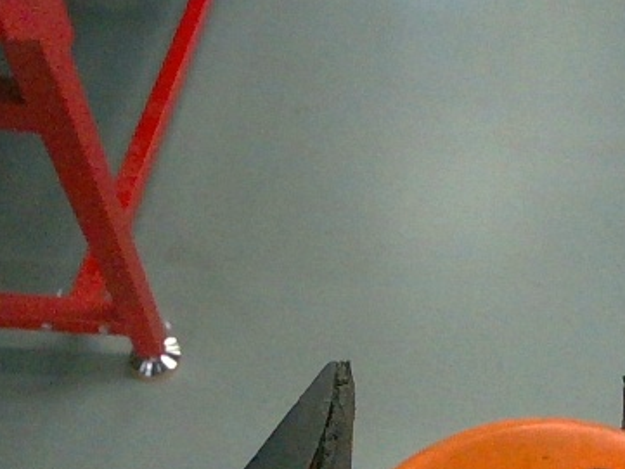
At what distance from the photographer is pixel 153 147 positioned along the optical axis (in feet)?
4.509

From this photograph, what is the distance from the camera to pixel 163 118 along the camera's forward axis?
4.669ft

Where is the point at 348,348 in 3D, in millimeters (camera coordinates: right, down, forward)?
(65, 201, 1224)

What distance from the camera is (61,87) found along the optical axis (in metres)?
0.697

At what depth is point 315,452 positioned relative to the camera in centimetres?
7.3

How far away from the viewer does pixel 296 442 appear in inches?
2.96

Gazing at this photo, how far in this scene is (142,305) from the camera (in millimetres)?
1048

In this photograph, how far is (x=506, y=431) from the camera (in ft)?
0.227

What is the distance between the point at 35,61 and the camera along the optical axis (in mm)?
667

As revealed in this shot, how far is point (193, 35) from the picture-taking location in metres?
1.601
